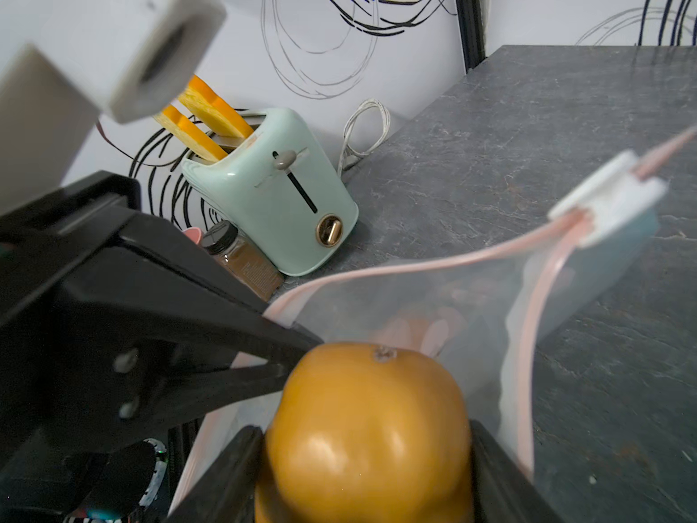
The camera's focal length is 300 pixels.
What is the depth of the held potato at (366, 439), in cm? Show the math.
Real span ≈ 5.1 cm
Edges: (266, 439), (470, 439)
Span in pixels = 470 - 266 = 204 px
Distance from the camera = focal length * real span / span in pixels = 300 * 5.1 / 204 = 7.5 cm
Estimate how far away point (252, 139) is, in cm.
31.1
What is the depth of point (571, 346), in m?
0.232
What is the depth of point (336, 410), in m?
0.071
